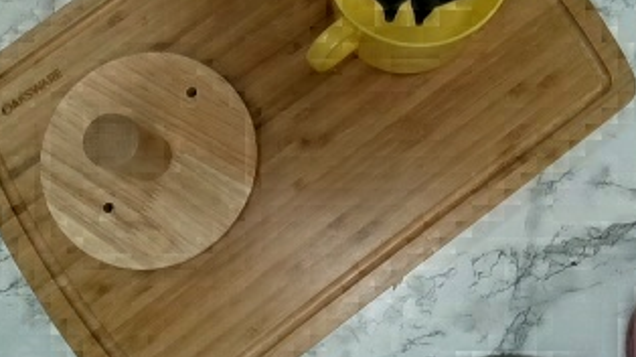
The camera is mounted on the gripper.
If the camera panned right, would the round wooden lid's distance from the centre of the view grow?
yes
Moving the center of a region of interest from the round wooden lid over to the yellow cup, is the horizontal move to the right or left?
right
